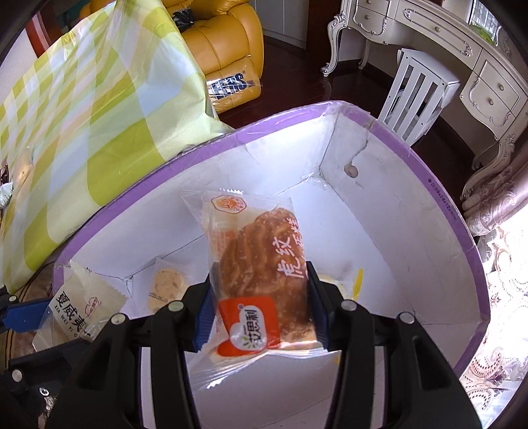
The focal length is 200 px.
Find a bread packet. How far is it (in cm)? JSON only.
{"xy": [257, 262], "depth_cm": 9.7}
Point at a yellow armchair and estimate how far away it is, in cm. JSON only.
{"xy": [222, 47], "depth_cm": 63.0}
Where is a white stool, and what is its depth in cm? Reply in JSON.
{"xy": [411, 93], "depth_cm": 57.6}
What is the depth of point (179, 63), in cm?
10.9
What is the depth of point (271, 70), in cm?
117.4
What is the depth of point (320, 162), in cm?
22.7
